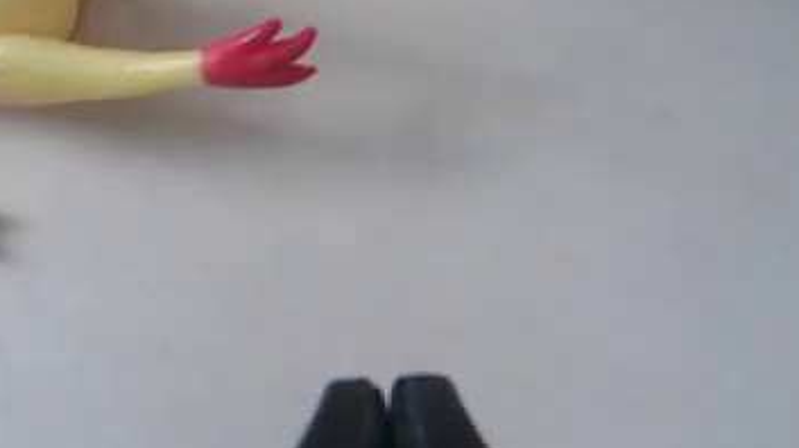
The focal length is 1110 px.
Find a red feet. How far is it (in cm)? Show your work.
Location: (252, 59)
Endpoints: (202, 53), (306, 53)
Apparent span = 306 − 202 = 104 px
Actual span ≈ 3.7 cm
Depth = focal length × actual span / apparent span = 1110 × 3.7 / 104 = 39.5 cm
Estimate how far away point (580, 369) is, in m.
0.416
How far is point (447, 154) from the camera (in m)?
0.447
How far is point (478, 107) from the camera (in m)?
0.454
